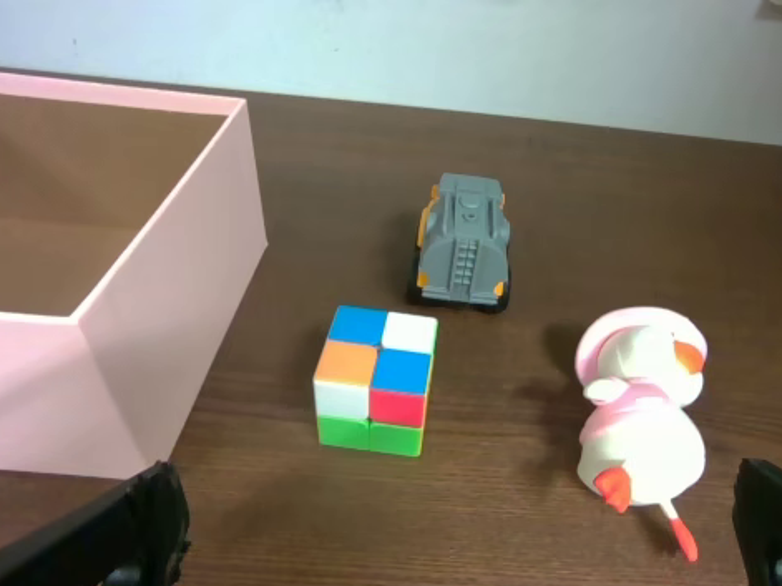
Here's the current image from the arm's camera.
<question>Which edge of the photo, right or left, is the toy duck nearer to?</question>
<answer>right</answer>
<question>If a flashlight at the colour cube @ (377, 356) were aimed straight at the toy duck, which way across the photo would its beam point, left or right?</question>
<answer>right</answer>
